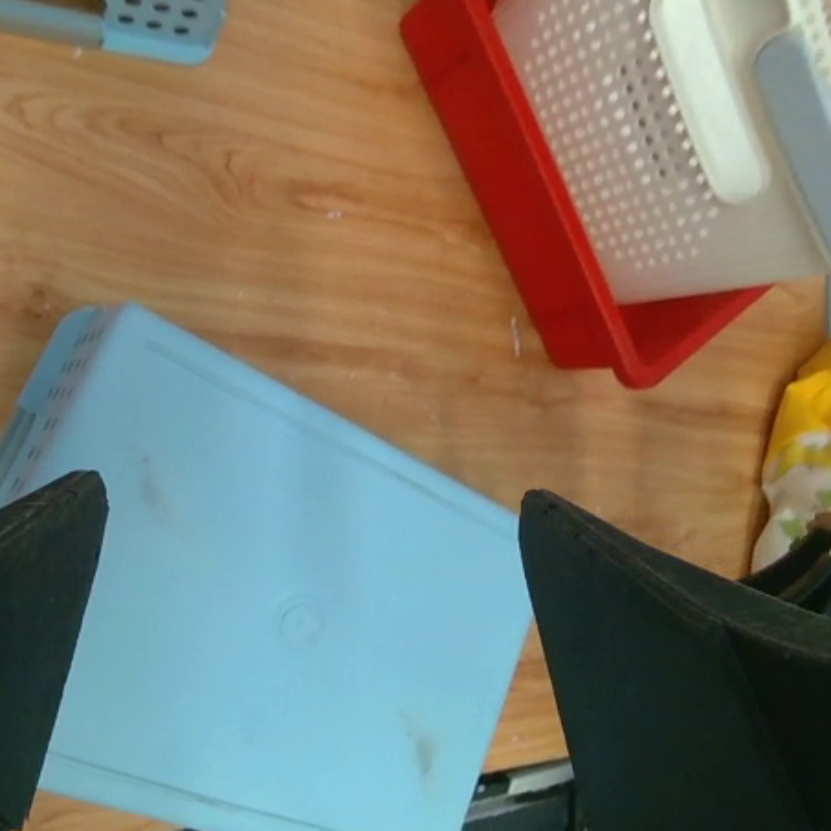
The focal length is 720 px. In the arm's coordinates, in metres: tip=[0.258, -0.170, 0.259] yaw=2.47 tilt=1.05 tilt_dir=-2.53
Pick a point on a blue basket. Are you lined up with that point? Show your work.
Blue basket: pixel (160, 10)
Spot straight below the gripper: (135, 490)
Gap right in the image ≈ 0.009 m
Gap up in the image ≈ 0.244 m
Image right, in the arm's axes = (cos(yaw), sin(yaw)) = (cos(2.47), sin(2.47)) = (-0.783, 0.622)
Image up, in the arm's axes = (-sin(yaw), cos(yaw)) = (-0.622, -0.783)
Move = gap right × image right + gap up × image up = 0.009 × (-0.783, 0.622) + 0.244 × (-0.622, -0.783) = (-0.159, -0.185) m
New position = tip + move = (0.258, -0.170) + (-0.159, -0.185) = (0.099, -0.355) m
Distance to move = √((-0.159)² + (-0.185)²) = 0.244 m
Lined up (within 0.02 m)? 0.244 ≥ 0.02, so no
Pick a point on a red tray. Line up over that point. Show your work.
Red tray: pixel (644, 340)
Spot straight below the gripper: (135, 490)
Gap right in the image ≈ 0.341 m
Gap up in the image ≈ 0.108 m
Image right, in the arm's axes = (cos(yaw), sin(yaw)) = (cos(2.47), sin(2.47)) = (-0.783, 0.622)
Image up, in the arm's axes = (-sin(yaw), cos(yaw)) = (-0.622, -0.783)
Move = gap right × image right + gap up × image up = 0.341 × (-0.783, 0.622) + 0.108 × (-0.622, -0.783) = (-0.334, 0.128) m
New position = tip + move = (0.258, -0.170) + (-0.334, 0.128) = (-0.076, -0.042) m
Distance to move = √((-0.334)² + 0.128²) = 0.358 m
Lined up to begin with (within 0.02 m)? 0.358 ≥ 0.02, so no
